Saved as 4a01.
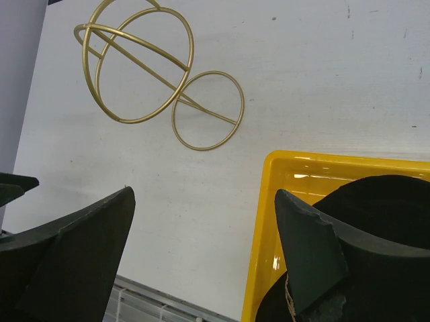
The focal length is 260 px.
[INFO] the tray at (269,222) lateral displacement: right 7.7 cm
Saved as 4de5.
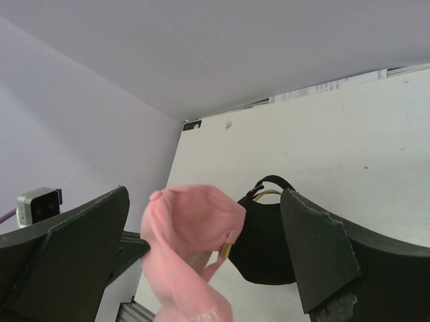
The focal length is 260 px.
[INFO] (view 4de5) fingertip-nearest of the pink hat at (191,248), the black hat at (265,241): the pink hat
